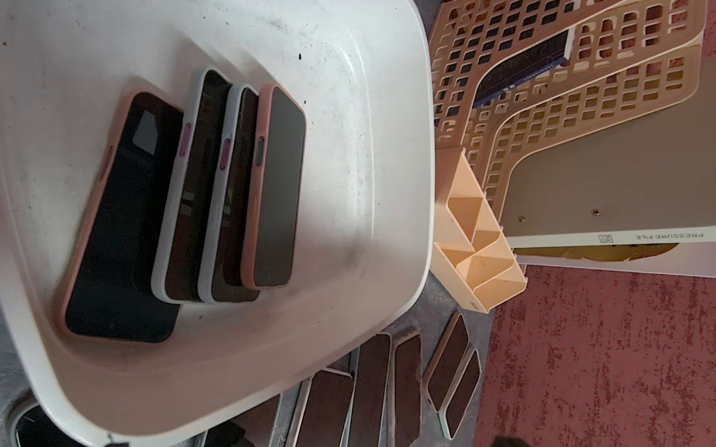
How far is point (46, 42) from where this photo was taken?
19.4 centimetres

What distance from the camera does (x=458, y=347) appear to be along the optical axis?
653 millimetres

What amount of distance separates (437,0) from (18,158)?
1.813 ft

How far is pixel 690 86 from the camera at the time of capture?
499 mm

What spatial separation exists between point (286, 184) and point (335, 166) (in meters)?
0.098

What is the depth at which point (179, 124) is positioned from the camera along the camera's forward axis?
0.815 ft

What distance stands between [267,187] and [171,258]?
0.088m

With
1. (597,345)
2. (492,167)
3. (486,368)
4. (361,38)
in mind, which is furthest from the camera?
(486,368)

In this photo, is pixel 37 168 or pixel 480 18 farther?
pixel 480 18

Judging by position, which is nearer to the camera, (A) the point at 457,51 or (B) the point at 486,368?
(A) the point at 457,51

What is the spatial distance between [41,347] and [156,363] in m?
0.103

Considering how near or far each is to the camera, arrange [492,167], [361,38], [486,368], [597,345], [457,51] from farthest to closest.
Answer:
[486,368], [597,345], [492,167], [457,51], [361,38]

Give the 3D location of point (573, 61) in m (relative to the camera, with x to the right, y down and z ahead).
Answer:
(0.257, -0.183, 0.503)

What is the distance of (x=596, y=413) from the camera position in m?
0.727

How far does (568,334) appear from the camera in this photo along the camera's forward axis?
2.610ft

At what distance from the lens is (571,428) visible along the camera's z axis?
0.737 m

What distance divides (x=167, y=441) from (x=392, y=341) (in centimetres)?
34.8

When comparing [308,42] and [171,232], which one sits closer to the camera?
[171,232]

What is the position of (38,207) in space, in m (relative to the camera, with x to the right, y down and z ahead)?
(-0.179, -0.009, 0.190)

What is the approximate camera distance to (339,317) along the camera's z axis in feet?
1.098

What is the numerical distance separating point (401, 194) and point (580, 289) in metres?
0.587

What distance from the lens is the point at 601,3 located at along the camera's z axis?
419 mm

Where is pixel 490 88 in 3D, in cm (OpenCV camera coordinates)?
(15.5, -15.1, 48.6)
